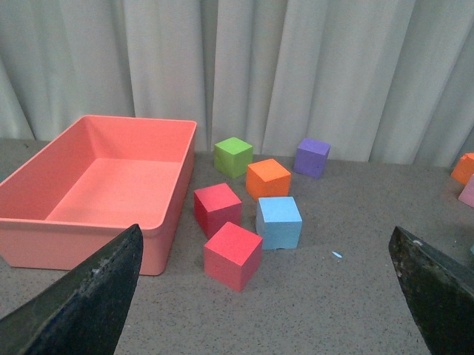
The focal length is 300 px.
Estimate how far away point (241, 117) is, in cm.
67.6
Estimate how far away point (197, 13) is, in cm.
57.2
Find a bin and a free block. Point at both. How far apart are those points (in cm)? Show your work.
Bin: pixel (178, 186), depth ≈ 46.3 cm
Free block: pixel (278, 221), depth ≈ 44.2 cm
Offset in the image plane ≈ 16.2 cm
Depth offset = 46.3 − 44.2 = 2.1 cm
Total distance = √(offset in the image plane² + depth offset²) = √(16.2² + 2.1²) = 16.3 cm
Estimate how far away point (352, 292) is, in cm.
41.6
